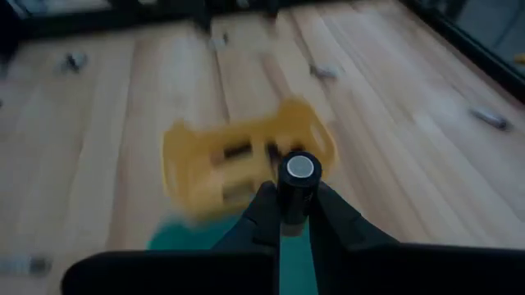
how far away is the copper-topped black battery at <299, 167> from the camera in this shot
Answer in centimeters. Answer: 8.3 cm.
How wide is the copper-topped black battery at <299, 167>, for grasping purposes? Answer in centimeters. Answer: 1.3 cm.
